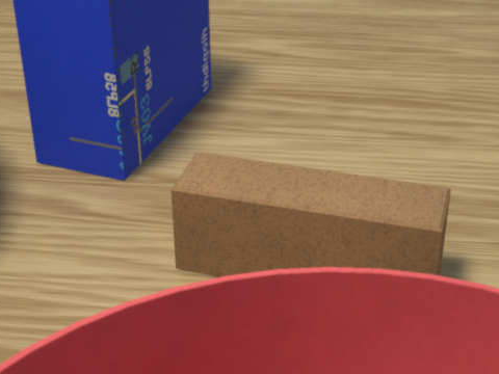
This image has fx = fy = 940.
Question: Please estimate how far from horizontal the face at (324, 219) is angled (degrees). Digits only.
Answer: 89

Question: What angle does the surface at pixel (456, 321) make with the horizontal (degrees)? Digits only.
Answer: 90

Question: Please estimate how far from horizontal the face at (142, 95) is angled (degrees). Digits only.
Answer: 90

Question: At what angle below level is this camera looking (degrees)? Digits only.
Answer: 32

